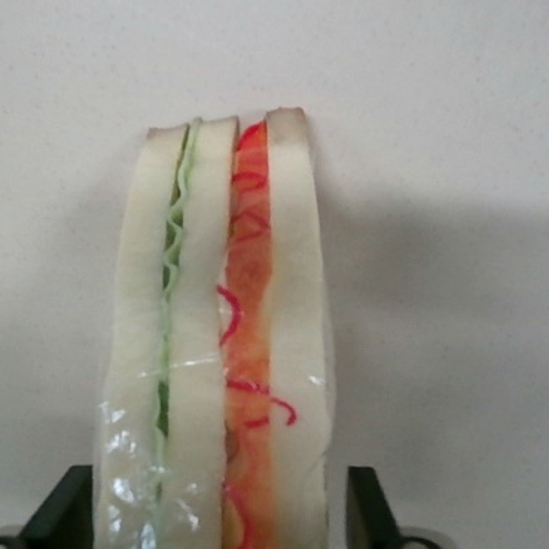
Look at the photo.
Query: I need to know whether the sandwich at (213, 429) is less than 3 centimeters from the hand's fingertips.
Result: no
